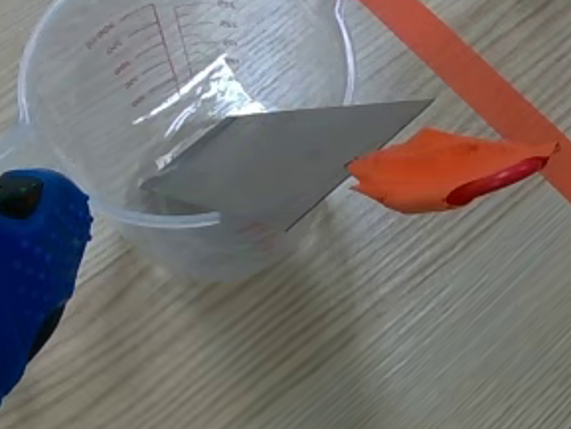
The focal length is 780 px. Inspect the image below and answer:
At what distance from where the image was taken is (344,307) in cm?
27.8

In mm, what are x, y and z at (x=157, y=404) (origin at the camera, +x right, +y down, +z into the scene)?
(-43, 64, 269)

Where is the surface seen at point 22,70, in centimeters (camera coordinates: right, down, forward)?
(-7.2, -4.0, 21.8)

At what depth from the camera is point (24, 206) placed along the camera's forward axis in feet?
0.33

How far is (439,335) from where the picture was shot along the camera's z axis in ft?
0.90

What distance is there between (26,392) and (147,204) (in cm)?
7.6

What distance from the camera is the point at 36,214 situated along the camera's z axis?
0.331 ft

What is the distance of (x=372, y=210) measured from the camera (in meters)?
0.29

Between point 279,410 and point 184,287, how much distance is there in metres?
0.06

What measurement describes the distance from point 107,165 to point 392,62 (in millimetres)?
120

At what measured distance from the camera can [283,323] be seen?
0.909ft

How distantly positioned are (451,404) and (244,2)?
0.494ft

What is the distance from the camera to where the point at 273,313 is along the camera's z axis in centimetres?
27.9

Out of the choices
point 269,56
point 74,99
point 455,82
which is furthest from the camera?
point 455,82

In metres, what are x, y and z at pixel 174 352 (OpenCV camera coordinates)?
(-0.038, 0.048, 0.275)

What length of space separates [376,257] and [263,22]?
9.4cm

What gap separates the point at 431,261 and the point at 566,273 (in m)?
0.05

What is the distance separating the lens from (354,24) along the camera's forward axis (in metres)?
0.32

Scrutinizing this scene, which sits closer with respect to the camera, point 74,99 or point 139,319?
point 74,99

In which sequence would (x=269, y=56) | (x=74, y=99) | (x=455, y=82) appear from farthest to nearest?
(x=455, y=82)
(x=269, y=56)
(x=74, y=99)

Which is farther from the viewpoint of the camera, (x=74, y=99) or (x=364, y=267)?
(x=364, y=267)

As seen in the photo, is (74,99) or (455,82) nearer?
(74,99)

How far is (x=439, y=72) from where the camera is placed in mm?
313
